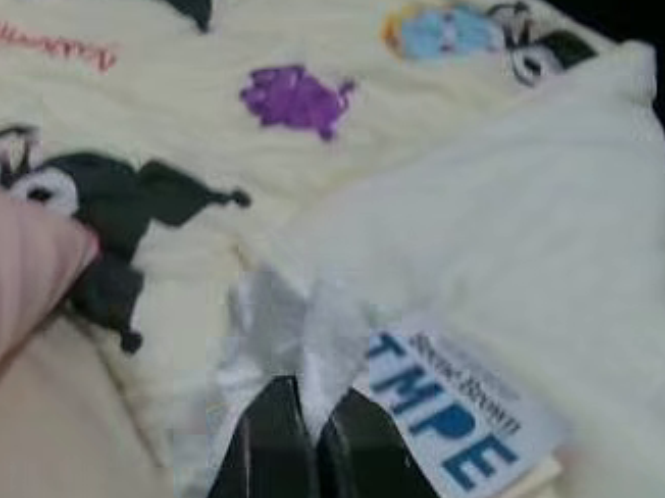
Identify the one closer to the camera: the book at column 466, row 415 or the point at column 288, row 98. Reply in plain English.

the book at column 466, row 415

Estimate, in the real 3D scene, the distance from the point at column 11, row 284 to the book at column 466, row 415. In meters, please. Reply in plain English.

Somewhere around 0.325 m.

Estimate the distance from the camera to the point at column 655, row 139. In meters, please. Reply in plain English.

Estimated at 0.825 m.

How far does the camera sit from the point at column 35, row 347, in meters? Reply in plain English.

0.605 m from the camera.

